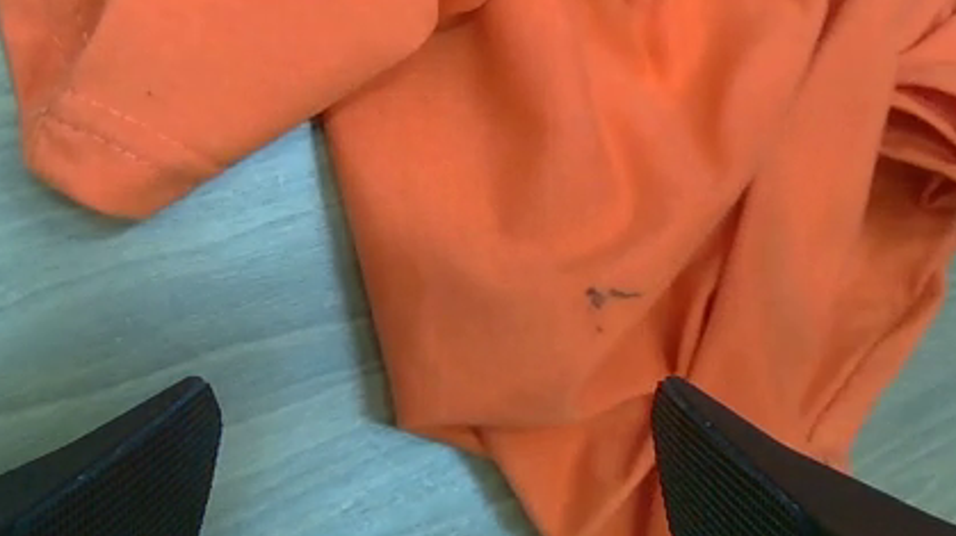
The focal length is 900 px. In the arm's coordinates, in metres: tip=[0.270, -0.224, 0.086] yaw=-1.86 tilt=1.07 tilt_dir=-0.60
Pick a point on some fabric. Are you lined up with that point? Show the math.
Fabric: pixel (681, 33)
Where the gripper would land, going straight down: (288, 387)
Error right in the picture ≈ 0.118 m
Error up in the picture ≈ 0.106 m
Picture right, in the arm's axes = (cos(yaw), sin(yaw)) = (cos(-1.86), sin(-1.86)) = (-0.285, -0.958)
Picture up, in the arm's axes = (-sin(yaw), cos(yaw)) = (0.958, -0.285)
Move = error right × picture right + error up × picture up = 0.118 × (-0.285, -0.958) + 0.106 × (0.958, -0.285) = (0.068, -0.143) m
New position = tip + move = (0.270, -0.224) + (0.068, -0.143) = (0.338, -0.367) m
Distance to move = √(0.068² + (-0.143)²) = 0.158 m
Lined up (within 0.02 m)? 0.158 ≥ 0.02, so no
